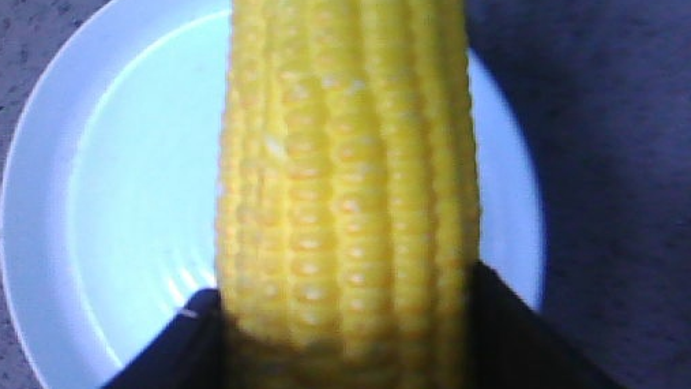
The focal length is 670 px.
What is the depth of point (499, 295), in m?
0.099
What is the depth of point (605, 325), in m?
0.214
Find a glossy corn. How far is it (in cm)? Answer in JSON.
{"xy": [348, 216], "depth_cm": 9.5}
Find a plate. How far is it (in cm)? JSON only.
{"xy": [108, 189], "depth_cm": 25.1}
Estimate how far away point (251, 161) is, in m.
0.102
